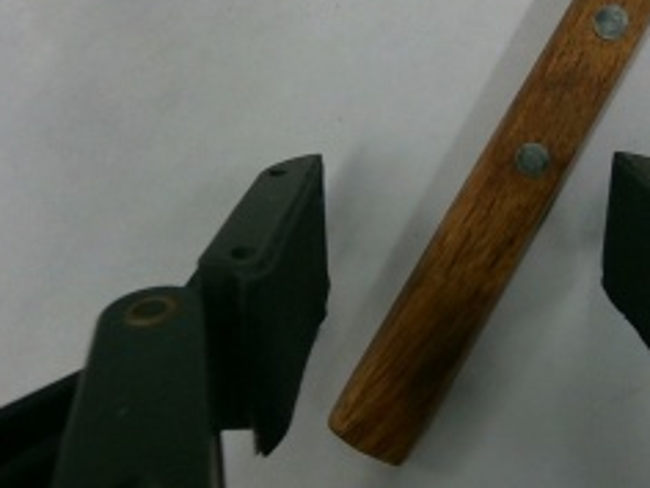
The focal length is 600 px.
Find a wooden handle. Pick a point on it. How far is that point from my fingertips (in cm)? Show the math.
Where the fingertips would meet: at (469, 197), depth ≈ 11.4 cm
Wooden handle: at (420, 346), depth ≈ 10.8 cm
Forward = object depth - fingertip depth = 10.8 - 11.4 = -0.6 cm
Right of the fingertips ≈ -0.9 cm
Down from the fingertips ≈ 2.7 cm
Straight-line distance = sqrt(forward^2 + right^2 + down^2) = sqrt((-0.6)^2 + (-0.9)^2 + 2.7^2) = 2.9 cm
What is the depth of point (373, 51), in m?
0.114
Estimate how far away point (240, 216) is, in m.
0.077
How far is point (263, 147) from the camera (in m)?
0.115
